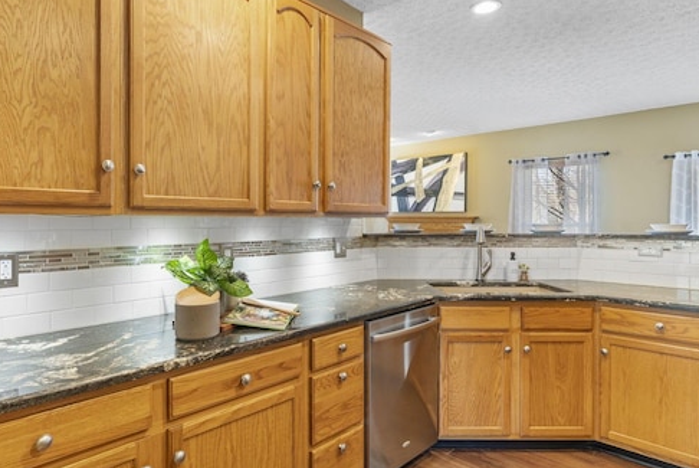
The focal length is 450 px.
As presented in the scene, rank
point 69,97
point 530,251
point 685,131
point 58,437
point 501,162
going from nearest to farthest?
1. point 58,437
2. point 69,97
3. point 530,251
4. point 685,131
5. point 501,162

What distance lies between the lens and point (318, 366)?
181cm

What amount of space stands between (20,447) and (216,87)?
128 centimetres

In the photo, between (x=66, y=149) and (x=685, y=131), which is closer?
(x=66, y=149)

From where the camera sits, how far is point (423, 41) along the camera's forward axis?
3128mm

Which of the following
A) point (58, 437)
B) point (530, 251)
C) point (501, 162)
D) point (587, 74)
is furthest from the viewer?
point (501, 162)

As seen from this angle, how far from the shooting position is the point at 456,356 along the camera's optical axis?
2560mm

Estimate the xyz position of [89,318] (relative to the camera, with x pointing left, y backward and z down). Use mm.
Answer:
(986, -1663, 321)

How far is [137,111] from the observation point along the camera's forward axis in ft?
4.75

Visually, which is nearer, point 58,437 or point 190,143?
point 58,437

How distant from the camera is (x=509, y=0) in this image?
258 cm

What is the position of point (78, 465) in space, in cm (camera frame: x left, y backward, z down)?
(69, -112, 59)

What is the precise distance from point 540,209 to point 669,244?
3198 millimetres

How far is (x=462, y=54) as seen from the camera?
3386 mm

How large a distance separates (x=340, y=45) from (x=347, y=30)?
0.10 metres

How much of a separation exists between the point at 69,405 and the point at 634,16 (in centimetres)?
339

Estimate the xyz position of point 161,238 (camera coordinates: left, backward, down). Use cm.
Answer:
(81, -190, 2)

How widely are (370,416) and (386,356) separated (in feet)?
0.90

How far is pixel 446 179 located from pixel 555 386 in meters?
4.57

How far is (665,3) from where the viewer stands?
2.63 meters

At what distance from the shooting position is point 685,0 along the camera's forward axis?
8.53 feet

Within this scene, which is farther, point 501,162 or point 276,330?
point 501,162

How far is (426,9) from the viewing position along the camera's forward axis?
265 cm
